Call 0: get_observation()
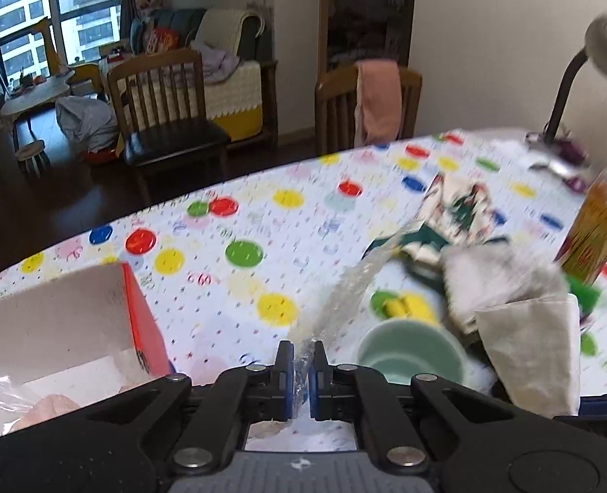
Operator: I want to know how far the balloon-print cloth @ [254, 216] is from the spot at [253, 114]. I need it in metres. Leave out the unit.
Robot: 1.55
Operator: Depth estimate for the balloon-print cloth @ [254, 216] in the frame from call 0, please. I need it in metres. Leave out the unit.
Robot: 0.48
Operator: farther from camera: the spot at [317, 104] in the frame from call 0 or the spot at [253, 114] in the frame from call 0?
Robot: spot at [253, 114] in the frame from call 0
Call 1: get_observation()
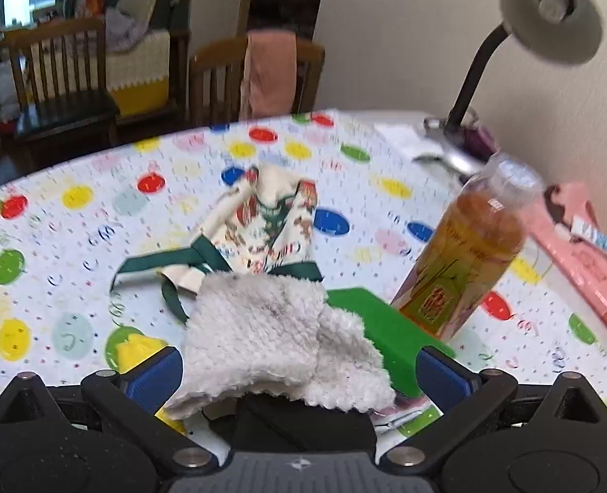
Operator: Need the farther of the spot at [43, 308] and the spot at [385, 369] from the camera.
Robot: spot at [43, 308]
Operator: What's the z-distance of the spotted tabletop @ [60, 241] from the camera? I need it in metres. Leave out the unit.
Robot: 0.32
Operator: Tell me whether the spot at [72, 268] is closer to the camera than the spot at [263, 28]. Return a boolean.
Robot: True
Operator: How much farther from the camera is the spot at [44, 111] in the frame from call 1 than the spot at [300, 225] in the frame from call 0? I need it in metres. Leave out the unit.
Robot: 0.65
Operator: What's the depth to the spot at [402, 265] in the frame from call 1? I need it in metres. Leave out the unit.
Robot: 0.39
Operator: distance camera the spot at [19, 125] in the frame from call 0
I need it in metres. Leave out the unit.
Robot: 2.64
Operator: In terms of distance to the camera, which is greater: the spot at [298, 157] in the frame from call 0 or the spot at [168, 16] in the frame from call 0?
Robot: spot at [168, 16] in the frame from call 0
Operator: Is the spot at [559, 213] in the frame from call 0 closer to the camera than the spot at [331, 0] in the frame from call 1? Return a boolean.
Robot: True
